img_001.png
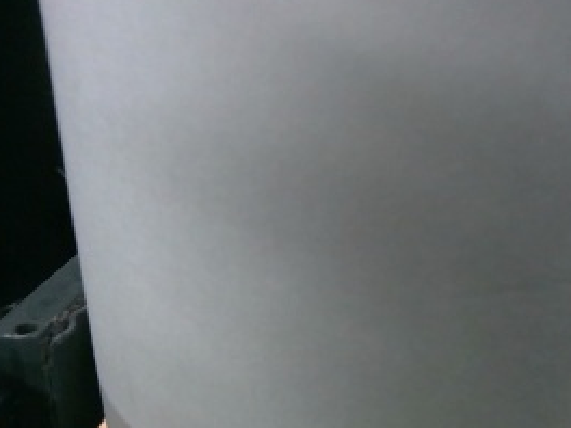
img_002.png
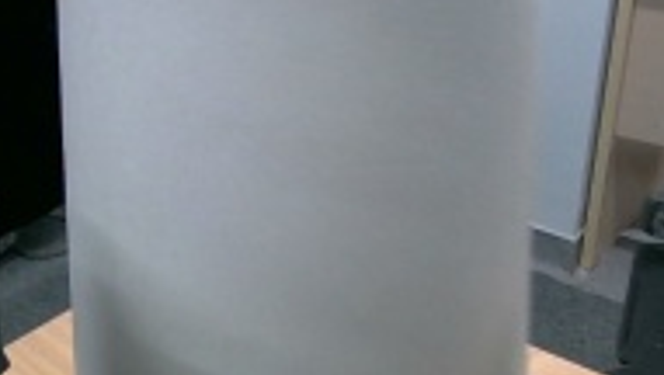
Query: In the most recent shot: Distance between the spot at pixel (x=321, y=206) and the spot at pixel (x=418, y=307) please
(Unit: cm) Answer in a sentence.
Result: The straight-line distance between the spot at pixel (x=321, y=206) and the spot at pixel (x=418, y=307) is 2.0 cm.
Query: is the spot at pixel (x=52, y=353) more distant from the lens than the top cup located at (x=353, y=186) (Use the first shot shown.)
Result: Yes
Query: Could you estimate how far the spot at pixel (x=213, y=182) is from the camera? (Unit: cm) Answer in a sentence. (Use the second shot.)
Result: Along the camera's viewing axis, the spot at pixel (x=213, y=182) is 9.2 cm out.
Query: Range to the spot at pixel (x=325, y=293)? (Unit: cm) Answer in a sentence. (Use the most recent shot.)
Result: The z-distance from the camera to the spot at pixel (x=325, y=293) is 9.6 cm.
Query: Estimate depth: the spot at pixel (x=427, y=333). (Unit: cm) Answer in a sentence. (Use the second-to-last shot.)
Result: The camera sees the spot at pixel (x=427, y=333) at a depth of 4.8 cm.
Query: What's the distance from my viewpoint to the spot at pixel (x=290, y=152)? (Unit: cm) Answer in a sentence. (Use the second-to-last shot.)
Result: Judging by eye, the spot at pixel (x=290, y=152) is 4.4 cm from the camera.
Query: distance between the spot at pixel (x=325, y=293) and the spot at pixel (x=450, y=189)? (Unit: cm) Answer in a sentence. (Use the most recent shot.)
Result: The straight-line distance between the spot at pixel (x=325, y=293) and the spot at pixel (x=450, y=189) is 2.1 cm.
